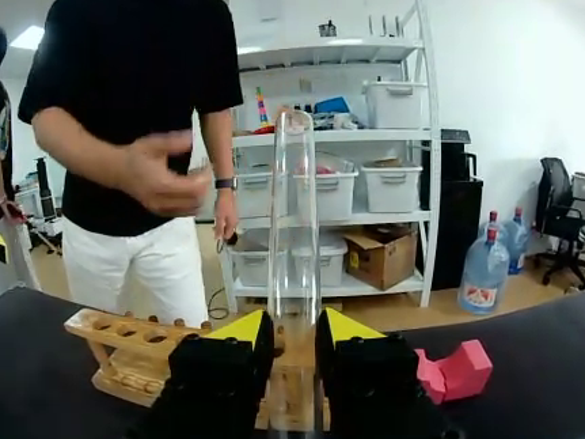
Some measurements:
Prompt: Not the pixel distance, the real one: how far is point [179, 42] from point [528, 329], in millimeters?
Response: approx. 732 millimeters

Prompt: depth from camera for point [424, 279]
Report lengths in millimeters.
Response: approx. 1485 millimeters

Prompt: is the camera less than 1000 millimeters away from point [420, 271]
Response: no

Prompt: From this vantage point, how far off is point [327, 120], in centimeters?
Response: approx. 150.7 centimeters

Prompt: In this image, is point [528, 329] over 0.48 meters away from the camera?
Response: no

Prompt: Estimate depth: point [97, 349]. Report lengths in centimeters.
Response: approx. 20.9 centimeters

